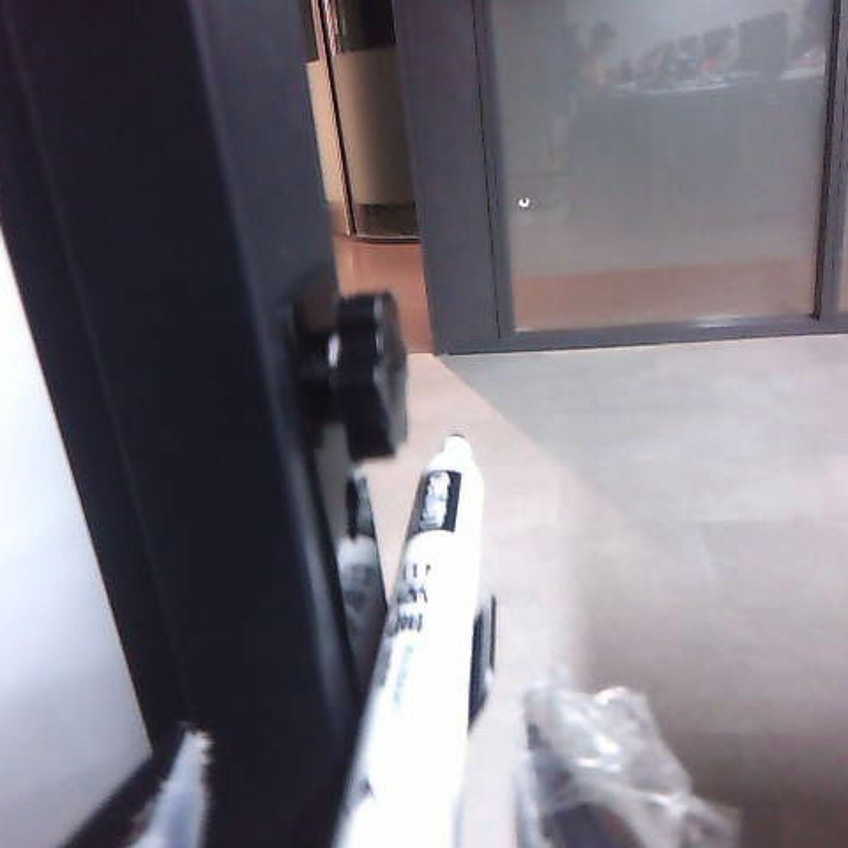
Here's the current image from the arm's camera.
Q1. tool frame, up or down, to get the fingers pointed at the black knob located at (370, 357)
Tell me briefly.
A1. Move the gripper up.

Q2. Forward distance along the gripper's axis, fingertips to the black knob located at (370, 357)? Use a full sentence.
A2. The black knob located at (370, 357) lies ahead of the gripper tips, along the gripper axis, by 2.8 cm.

